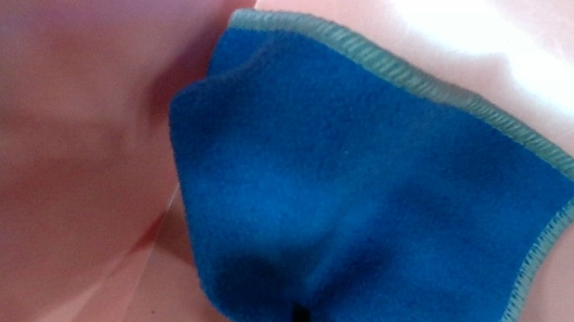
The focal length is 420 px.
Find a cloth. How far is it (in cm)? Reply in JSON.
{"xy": [368, 211], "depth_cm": 14.7}
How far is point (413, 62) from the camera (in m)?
0.140
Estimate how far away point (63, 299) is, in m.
0.156
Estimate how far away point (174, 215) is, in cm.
18.9
